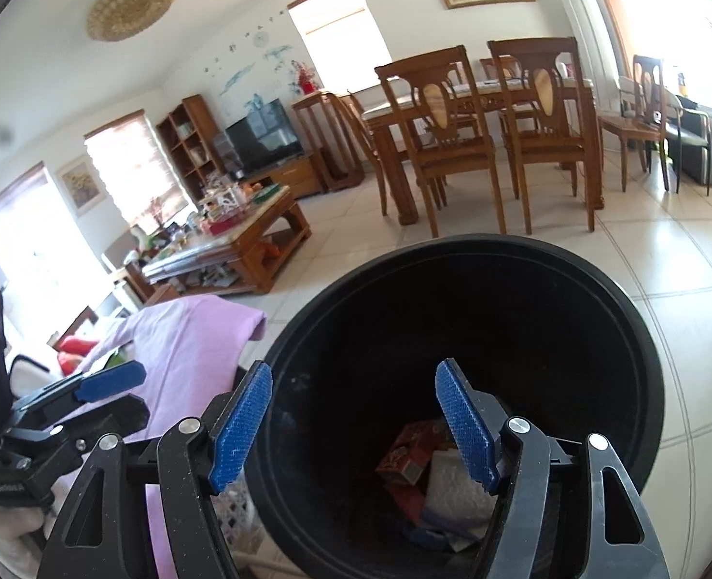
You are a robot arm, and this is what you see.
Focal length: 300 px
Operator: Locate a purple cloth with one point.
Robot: (189, 338)
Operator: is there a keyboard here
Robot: no
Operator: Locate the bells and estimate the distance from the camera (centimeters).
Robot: I can't tell, because I don't see any bells.
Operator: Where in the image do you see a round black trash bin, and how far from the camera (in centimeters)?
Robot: (589, 308), 18 cm
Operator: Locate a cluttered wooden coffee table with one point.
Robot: (232, 241)
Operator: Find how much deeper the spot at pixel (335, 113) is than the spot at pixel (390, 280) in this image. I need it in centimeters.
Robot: Seen from the camera, the spot at pixel (335, 113) lies further off than the spot at pixel (390, 280) by about 252 cm.
